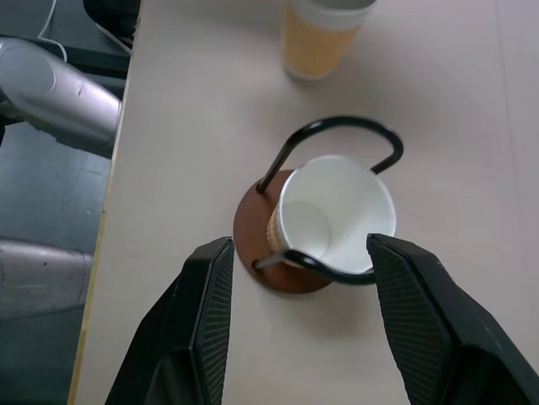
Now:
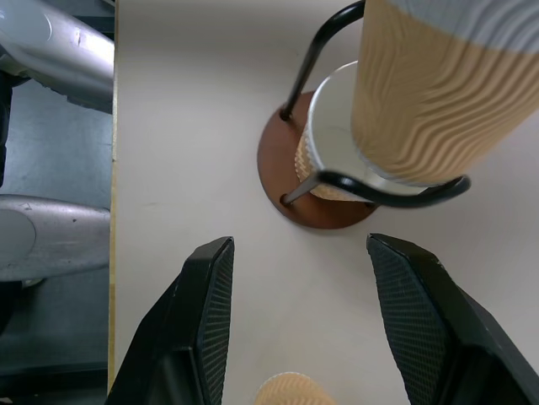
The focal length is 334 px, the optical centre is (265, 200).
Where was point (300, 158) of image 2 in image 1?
[271, 229]
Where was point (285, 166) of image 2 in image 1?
[258, 234]
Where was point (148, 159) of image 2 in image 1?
[133, 217]
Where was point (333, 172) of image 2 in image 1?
[298, 251]
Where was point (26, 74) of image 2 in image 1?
[22, 118]
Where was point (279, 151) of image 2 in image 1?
[254, 219]
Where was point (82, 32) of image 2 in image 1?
[83, 85]
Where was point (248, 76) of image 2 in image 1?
[232, 150]
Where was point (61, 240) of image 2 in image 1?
[29, 281]
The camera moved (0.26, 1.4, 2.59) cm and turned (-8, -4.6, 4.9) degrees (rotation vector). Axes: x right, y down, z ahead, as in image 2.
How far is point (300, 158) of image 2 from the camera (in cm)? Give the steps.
Same point in image 1: (271, 229)
Lens distortion: small
Corrected for the turn = (271, 229) rotated by (8, 4.6, -4.9) degrees = (298, 181)
Parallax in y = 181 - 158 = 23 px
Pixels from centre = 181 - 200 = -19 px
Depth = (focal length · move down - pixels from centre · move ahead) / parallax = (334 · 1.4 - (-19) · 2.59) / 23 = (467.6 - (-49.21)) / 23 = 516.81 / 23 = 22.5 cm
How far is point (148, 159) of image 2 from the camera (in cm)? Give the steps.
Same point in image 1: (133, 217)
Lens distortion: small
Corrected for the turn = (133, 217) rotated by (8, 4.6, -4.9) degrees = (163, 180)
Parallax in y = 180 - 159 = 21 px
Pixels from centre = 180 - 200 = -20 px
Depth = (focal length · move down - pixels from centre · move ahead) / parallax = (334 · 1.4 - (-20) · 2.59) / 21 = (467.6 - (-51.8)) / 21 = 519.4 / 21 = 24.7 cm
